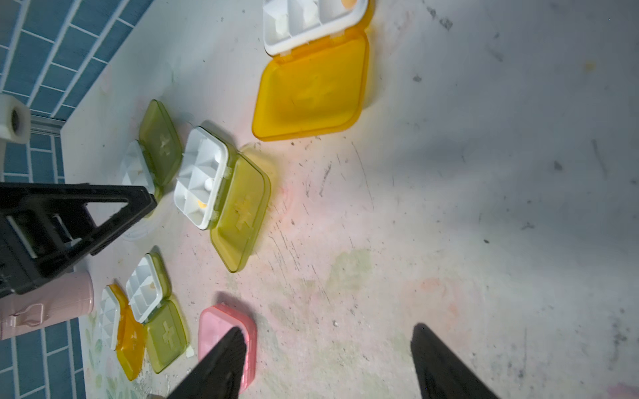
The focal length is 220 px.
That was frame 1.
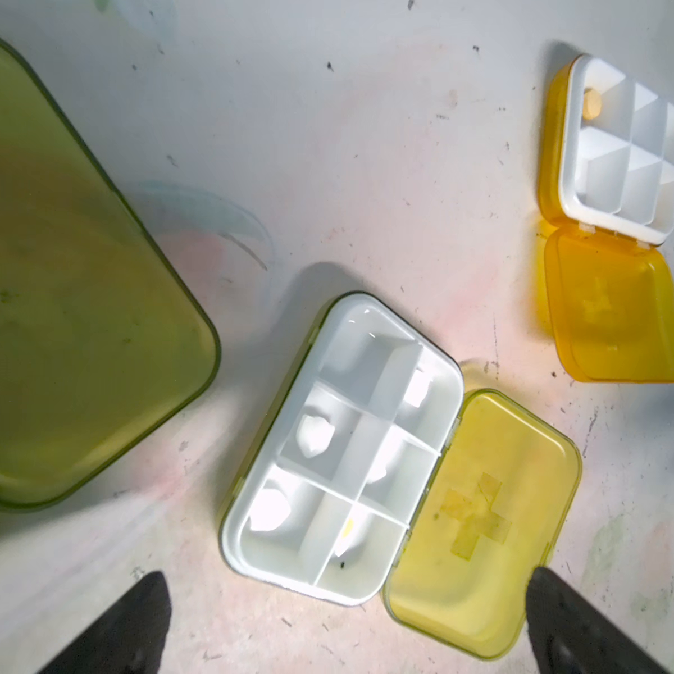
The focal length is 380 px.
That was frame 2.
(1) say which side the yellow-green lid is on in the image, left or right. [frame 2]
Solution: right
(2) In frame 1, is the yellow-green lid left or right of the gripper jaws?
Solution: left
